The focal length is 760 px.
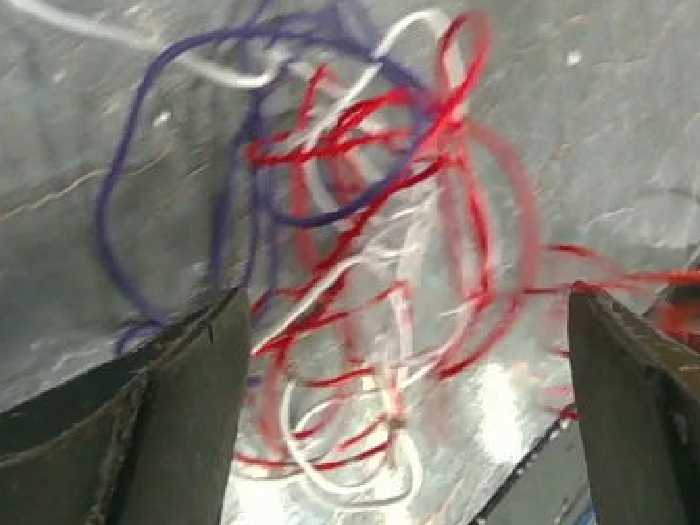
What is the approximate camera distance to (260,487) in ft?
0.63

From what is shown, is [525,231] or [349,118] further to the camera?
[525,231]

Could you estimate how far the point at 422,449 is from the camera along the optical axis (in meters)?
0.25

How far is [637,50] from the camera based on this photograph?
36.8 centimetres

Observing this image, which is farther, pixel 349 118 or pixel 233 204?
pixel 349 118

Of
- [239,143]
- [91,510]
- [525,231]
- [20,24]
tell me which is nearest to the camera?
[91,510]

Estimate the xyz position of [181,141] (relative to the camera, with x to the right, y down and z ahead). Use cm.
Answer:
(-3.6, -2.6, 16.3)

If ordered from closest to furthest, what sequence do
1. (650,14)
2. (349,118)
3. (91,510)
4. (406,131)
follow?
(91,510)
(349,118)
(406,131)
(650,14)

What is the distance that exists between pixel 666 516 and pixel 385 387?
141mm

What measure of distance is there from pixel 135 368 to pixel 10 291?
0.157ft

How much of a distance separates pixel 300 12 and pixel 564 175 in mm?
165

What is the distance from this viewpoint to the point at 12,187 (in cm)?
13.7

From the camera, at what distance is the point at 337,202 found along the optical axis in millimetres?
203

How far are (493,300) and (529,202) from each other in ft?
0.14

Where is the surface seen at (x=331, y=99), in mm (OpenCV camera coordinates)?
(-5, -43, 198)

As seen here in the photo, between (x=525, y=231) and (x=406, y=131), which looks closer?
(x=406, y=131)

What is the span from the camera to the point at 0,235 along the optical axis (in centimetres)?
13.7

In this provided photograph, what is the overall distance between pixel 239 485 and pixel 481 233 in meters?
0.12

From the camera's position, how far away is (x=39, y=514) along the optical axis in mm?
71

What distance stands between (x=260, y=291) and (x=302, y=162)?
34 mm

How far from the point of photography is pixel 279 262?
190mm

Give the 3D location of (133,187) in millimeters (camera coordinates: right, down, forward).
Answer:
(-43, -15, 156)

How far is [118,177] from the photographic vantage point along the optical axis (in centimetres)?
15.3
